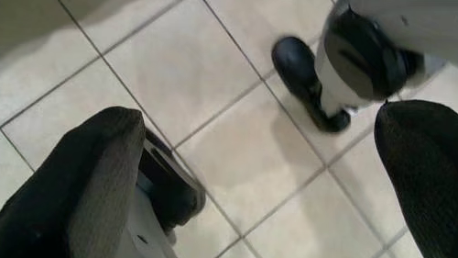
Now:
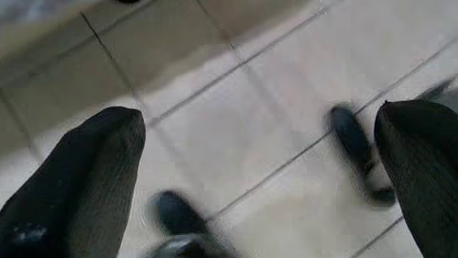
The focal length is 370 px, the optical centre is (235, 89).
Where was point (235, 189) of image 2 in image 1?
[192, 121]
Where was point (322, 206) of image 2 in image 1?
[279, 133]
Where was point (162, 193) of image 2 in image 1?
hidden
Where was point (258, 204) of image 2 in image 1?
[216, 134]
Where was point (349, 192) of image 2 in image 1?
[305, 119]
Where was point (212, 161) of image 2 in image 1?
[166, 93]
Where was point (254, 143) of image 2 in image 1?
[210, 74]
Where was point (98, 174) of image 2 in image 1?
on the gripper
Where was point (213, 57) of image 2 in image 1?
out of view
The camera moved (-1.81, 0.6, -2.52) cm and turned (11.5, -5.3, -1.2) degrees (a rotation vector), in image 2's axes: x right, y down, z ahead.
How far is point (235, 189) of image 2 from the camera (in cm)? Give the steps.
Match in image 1: (192, 121)
Lens distortion: small
Corrected for the turn = (192, 121) rotated by (-11.5, 5.3, 1.2) degrees = (224, 197)
Parallax in x = 224 − 235 = -11 px
Pixels from centre = 224 − 235 = -11 px
Depth = (focal length × move right − pixels from centre × move ahead) ÷ parallax = (370 × (-1.81) − (-11) × (-2.52)) ÷ (-11) = (-669.7 − 27.72) ÷ (-11) = -697.42 ÷ (-11) = 63.4 cm
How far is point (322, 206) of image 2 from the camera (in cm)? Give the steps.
Match in image 1: (279, 133)
Lens distortion: small
Corrected for the turn = (279, 133) rotated by (-11.5, 5.3, 1.2) degrees = (315, 214)
Parallax in y = 214 − 206 = 8 px, too small to triangulate
Estimated depth ≈ 63.8 cm
